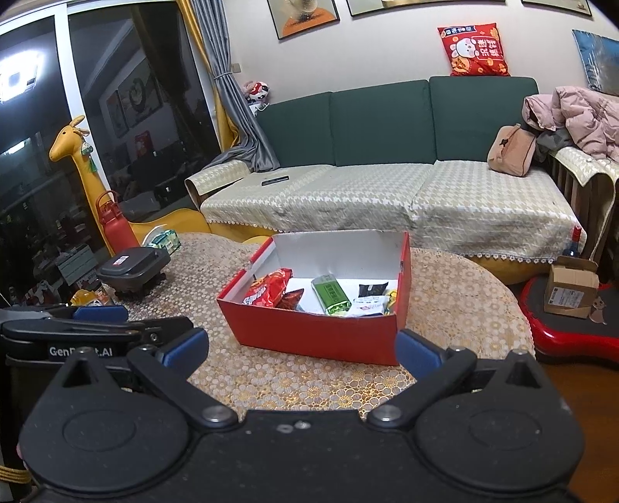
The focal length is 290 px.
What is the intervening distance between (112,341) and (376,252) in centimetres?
46.6

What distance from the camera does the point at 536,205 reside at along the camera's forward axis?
0.737 m

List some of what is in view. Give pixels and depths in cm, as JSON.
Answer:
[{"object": "black packet", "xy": [372, 289], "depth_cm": 48.6}, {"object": "green pack", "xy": [330, 295], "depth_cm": 51.9}, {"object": "box", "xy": [313, 332], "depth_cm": 38.6}, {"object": "red bag", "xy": [267, 288], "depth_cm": 44.5}]

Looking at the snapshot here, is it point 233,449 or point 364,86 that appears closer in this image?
point 233,449

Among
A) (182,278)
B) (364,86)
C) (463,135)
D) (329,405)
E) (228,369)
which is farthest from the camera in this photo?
(364,86)

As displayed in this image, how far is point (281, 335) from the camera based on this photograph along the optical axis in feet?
1.383

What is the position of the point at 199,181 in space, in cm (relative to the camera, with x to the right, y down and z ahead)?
(-65.6, -51.2, 167.7)

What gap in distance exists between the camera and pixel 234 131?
193.5 centimetres

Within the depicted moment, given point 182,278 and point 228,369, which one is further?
point 182,278

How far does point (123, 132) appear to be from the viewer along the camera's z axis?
1.729m

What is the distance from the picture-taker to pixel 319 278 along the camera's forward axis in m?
0.569

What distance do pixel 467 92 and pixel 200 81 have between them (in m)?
1.860

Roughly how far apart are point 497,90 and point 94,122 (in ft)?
8.558

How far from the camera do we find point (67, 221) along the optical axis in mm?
1752

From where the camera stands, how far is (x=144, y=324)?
15.1 centimetres

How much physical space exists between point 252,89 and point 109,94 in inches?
45.46

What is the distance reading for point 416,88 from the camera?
4.150 feet

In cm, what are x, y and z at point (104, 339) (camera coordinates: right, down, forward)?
(-10.1, 3.9, 11.8)
